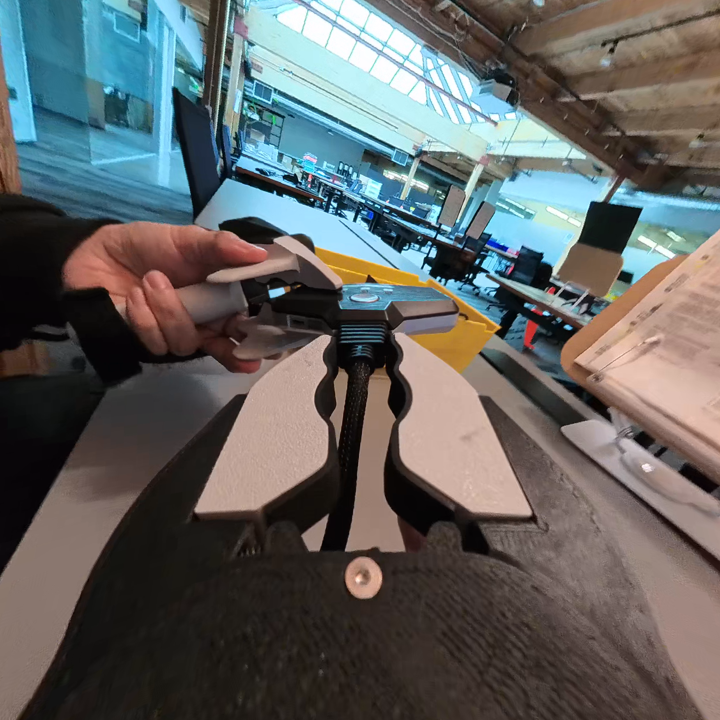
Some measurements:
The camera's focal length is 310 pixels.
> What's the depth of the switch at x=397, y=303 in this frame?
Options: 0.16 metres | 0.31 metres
0.16 metres
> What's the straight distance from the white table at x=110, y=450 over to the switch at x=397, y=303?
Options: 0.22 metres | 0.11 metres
0.22 metres
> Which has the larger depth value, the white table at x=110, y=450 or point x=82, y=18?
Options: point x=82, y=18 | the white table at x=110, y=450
point x=82, y=18
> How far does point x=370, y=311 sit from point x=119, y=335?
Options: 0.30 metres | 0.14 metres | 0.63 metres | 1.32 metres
0.14 metres
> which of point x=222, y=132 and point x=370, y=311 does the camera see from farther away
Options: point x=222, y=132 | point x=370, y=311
point x=222, y=132
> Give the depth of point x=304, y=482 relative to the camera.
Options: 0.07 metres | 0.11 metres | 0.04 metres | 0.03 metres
0.07 metres
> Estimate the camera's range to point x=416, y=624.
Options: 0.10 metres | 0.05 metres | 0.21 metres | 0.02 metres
0.05 metres
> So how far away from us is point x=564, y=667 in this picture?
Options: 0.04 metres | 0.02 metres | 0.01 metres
0.04 metres
